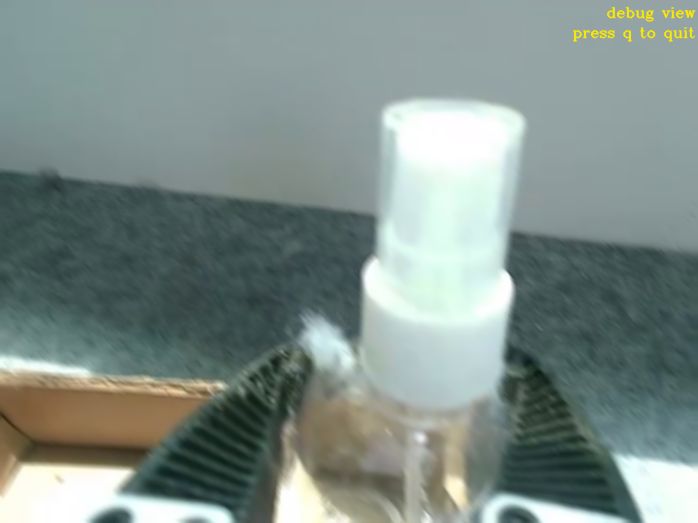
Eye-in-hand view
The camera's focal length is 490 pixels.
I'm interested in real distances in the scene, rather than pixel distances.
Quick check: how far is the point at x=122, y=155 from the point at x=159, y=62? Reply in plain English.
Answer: The distance of the point at x=122, y=155 from the point at x=159, y=62 is about 66 mm.
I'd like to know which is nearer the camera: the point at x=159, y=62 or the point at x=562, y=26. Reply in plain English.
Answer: Looking at the point at x=159, y=62 and the point at x=562, y=26, what sits nearer the lens is the point at x=562, y=26.
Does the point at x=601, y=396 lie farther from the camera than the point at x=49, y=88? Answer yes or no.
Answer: No.
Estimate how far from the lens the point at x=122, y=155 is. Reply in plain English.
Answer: The picture puts the point at x=122, y=155 at a depth of 273 mm.
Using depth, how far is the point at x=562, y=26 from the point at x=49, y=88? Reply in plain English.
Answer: The direct distance between the point at x=562, y=26 and the point at x=49, y=88 works out to 245 mm.
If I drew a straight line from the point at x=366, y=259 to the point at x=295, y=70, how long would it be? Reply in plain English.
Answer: Taking depth into account, the point at x=366, y=259 and the point at x=295, y=70 are 94 mm apart.
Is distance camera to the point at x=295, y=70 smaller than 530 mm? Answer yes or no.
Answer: Yes.
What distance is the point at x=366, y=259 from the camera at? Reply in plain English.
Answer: The z-distance from the camera to the point at x=366, y=259 is 245 mm.
